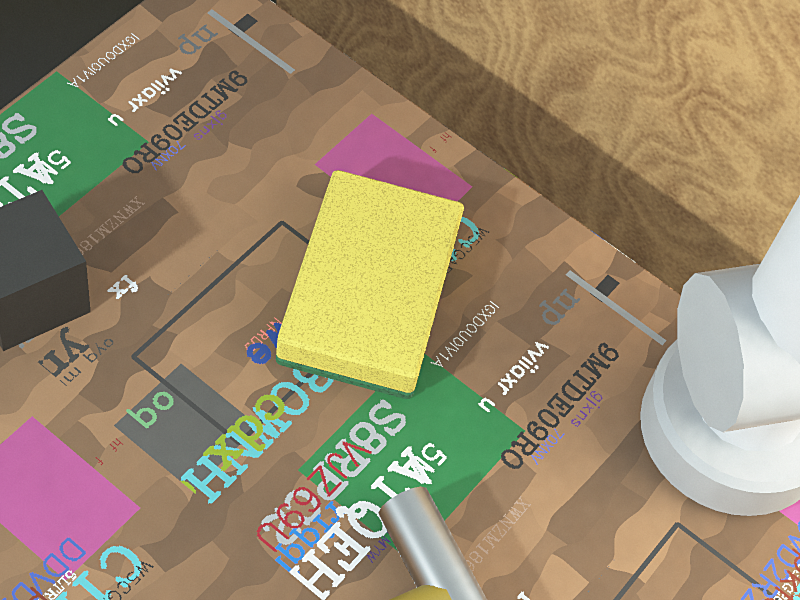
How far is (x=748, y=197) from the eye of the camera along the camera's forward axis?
94.8 cm

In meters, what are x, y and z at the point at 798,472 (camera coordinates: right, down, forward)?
(0.196, 0.085, 0.811)

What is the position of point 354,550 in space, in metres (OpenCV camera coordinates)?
(-0.022, 0.122, 0.801)

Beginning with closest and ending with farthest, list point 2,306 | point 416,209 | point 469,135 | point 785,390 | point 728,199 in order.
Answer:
1. point 785,390
2. point 2,306
3. point 416,209
4. point 728,199
5. point 469,135

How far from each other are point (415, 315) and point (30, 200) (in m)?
0.202

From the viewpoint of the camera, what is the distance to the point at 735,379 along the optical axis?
74.5 centimetres

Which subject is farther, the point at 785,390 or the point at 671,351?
the point at 671,351

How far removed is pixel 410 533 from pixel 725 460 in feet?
0.526

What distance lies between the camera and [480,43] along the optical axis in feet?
3.341

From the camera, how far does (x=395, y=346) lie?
2.734 feet

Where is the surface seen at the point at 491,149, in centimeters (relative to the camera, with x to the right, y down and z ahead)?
(6.0, -9.9, 108.3)

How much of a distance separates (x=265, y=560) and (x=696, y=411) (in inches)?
8.88

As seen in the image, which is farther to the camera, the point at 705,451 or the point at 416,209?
the point at 416,209

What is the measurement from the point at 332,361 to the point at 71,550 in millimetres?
158

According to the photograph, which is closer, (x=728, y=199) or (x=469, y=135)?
(x=728, y=199)

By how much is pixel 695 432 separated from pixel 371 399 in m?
0.164

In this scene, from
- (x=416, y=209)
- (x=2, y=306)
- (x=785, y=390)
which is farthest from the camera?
(x=416, y=209)

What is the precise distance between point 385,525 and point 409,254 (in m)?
0.150

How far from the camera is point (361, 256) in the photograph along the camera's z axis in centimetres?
86.0

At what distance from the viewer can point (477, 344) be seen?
87.0 centimetres

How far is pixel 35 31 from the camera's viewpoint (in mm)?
2044

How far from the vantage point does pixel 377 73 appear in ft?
3.651

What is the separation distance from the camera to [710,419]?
2.557 feet
